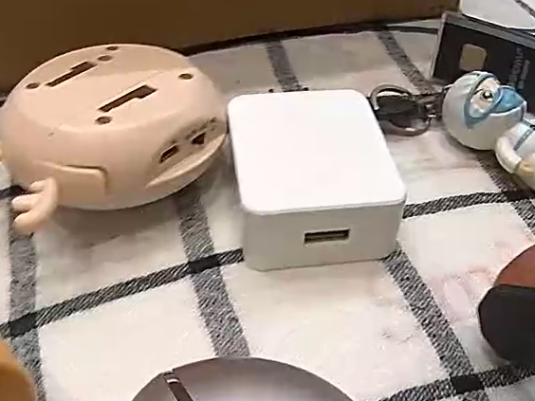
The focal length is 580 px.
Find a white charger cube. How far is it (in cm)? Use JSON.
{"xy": [320, 184], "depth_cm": 15.1}
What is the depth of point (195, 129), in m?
0.16
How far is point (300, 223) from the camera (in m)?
0.15
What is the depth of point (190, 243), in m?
0.17
